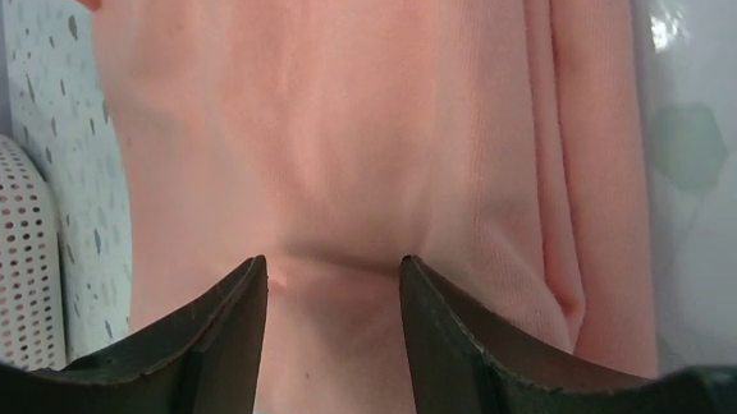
In a straight line, how far is the shirt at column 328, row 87 from the fingertips in inches? Leave out the unit.
=> 2.1
